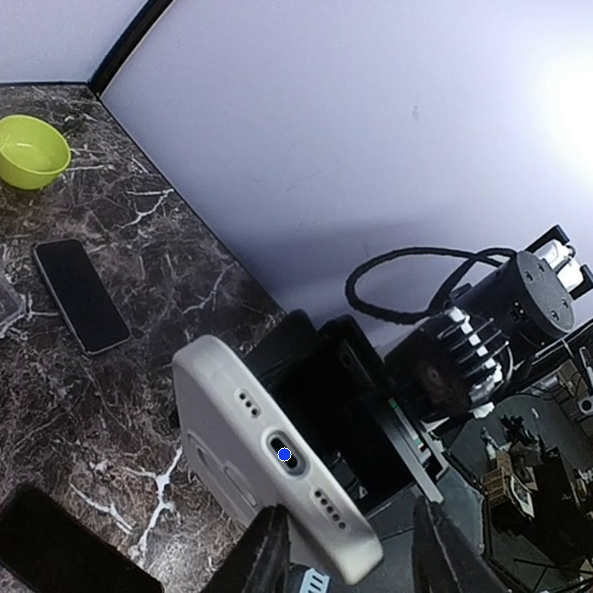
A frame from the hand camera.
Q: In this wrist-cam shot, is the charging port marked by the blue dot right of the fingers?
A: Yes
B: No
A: B: No
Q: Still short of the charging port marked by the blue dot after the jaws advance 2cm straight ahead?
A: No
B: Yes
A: A: No
